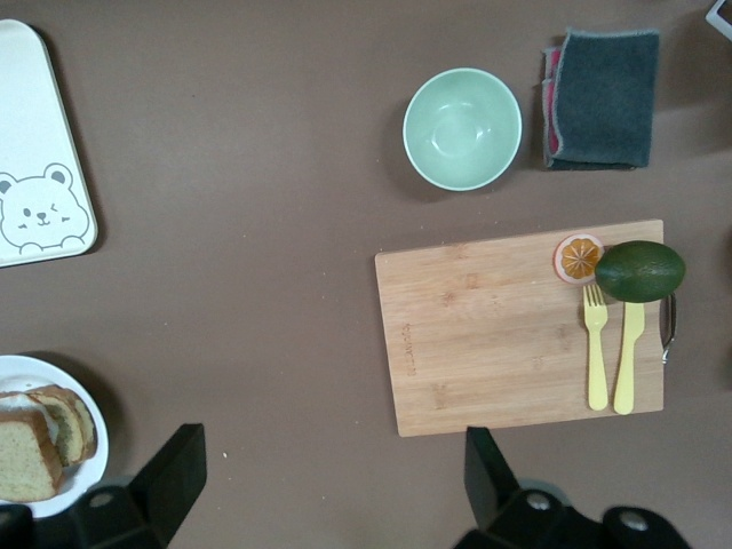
the green bowl physical width: 11.8cm
depth to the green bowl: 48.1cm
the cutting board at column 486, row 334 distance from viewpoint: 53.0cm
the plate at column 21, row 372–the green bowl at column 463, row 117 distance: 62.9cm
the plate at column 21, row 372 depth (from camera): 56.1cm
